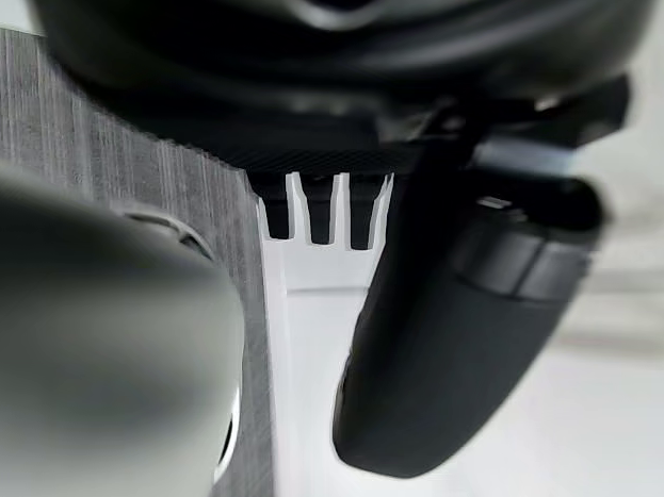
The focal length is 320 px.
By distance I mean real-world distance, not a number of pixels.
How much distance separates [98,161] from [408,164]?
0.612m

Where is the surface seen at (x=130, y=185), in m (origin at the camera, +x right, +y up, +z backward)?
(-0.330, 0.102, -0.544)

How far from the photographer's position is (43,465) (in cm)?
10.4

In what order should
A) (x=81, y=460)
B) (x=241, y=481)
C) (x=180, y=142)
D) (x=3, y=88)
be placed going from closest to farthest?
(x=180, y=142)
(x=81, y=460)
(x=3, y=88)
(x=241, y=481)

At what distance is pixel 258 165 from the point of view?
70 mm

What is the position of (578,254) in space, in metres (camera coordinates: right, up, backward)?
(0.031, -0.001, -0.039)

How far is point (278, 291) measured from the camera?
60.3 centimetres

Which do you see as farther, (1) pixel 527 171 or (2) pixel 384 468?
(2) pixel 384 468

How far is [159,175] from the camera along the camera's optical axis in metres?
0.571

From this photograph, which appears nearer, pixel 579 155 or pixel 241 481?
pixel 579 155

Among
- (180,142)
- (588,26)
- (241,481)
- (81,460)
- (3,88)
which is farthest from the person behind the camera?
(241,481)

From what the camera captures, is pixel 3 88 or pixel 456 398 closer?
pixel 456 398

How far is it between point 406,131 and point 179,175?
0.621 metres

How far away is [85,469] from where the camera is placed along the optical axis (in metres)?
0.120

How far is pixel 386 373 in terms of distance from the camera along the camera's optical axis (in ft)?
0.171

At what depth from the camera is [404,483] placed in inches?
12.70

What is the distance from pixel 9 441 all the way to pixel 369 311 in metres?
0.126

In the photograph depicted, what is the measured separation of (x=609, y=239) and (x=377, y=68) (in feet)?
0.690

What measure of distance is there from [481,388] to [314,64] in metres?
0.055

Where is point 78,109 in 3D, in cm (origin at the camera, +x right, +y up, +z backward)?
(-39.2, 21.5, -51.8)

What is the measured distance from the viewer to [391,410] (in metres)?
0.056

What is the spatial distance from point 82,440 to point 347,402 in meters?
0.127

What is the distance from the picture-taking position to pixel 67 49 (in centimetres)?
4.7
